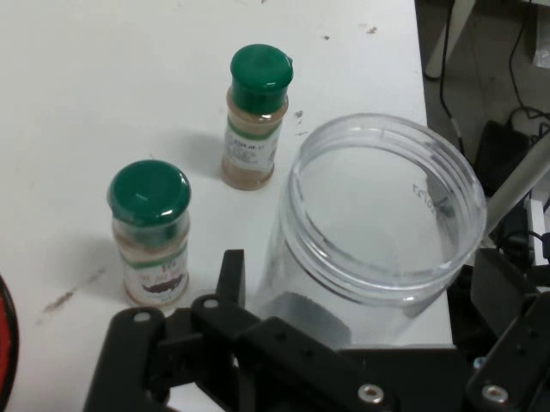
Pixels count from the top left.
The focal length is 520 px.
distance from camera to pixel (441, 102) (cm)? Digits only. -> 121.2
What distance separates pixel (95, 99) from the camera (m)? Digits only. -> 0.397
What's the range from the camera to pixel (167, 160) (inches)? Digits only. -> 14.8
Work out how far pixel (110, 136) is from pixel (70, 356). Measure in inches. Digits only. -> 6.3
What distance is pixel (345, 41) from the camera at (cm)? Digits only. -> 47.3
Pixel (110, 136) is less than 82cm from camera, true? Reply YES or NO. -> YES
